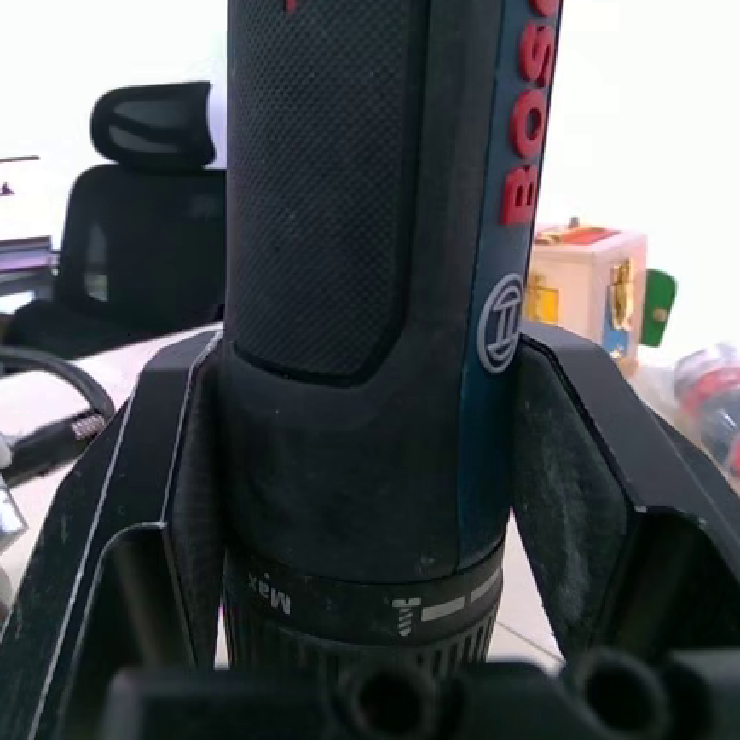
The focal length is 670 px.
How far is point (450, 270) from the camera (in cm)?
6.5
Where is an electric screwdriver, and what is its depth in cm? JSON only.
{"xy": [391, 45], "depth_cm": 5.9}
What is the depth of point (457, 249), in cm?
6.5
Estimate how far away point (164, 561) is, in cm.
6.0
